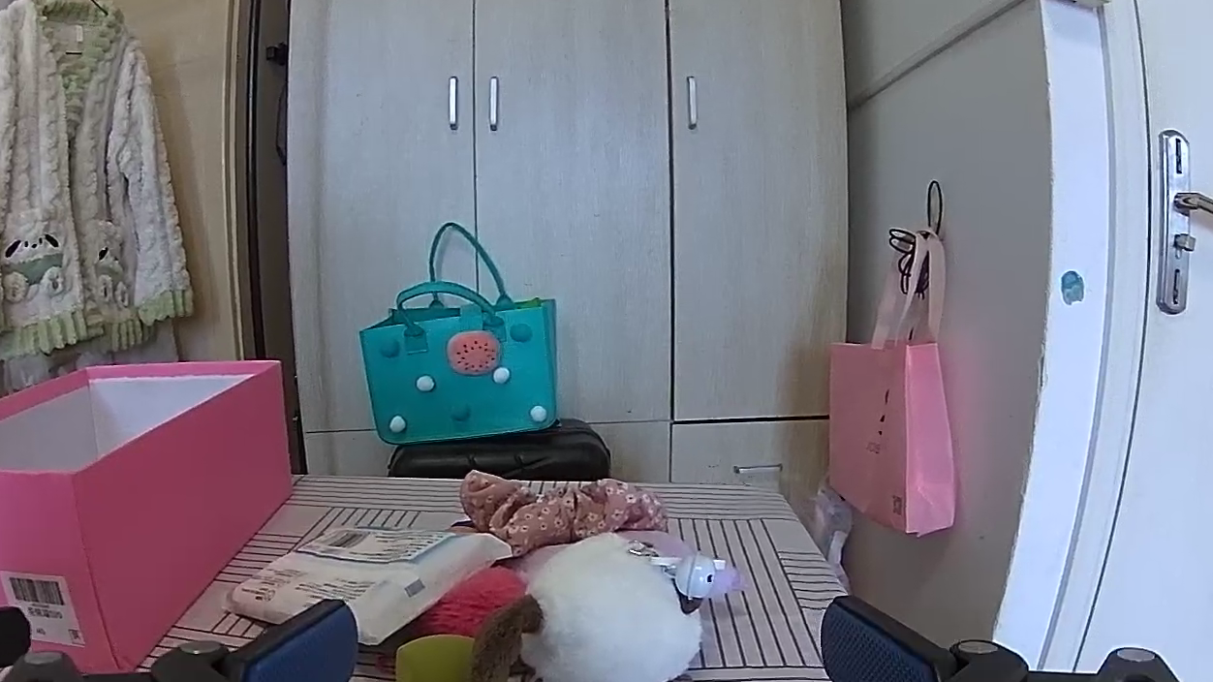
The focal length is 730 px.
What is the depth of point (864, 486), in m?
1.08
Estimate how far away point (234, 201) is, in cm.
129.0
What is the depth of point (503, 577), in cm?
35.0
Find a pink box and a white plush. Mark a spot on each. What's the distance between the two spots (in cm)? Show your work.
Pink box: at (88, 499), depth ≈ 27.8 cm
White plush: at (615, 630), depth ≈ 28.8 cm
Offset across the image ≈ 24.8 cm
Depth offset = 28.8 − 27.8 = 1.0 cm
Total distance = √(offset across the image² + depth offset²) = √(24.8² + 1.0²) = 24.8 cm
